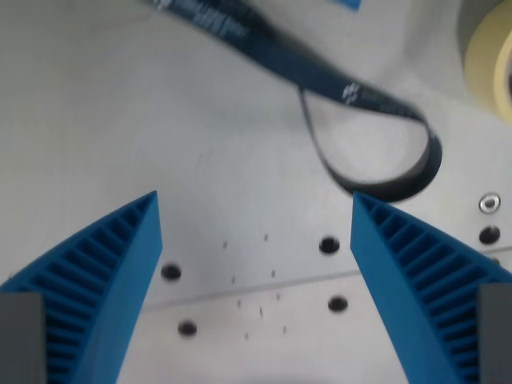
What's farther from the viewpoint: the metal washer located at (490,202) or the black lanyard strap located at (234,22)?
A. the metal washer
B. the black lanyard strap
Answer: A
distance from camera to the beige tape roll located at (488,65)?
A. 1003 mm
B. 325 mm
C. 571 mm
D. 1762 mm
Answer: B
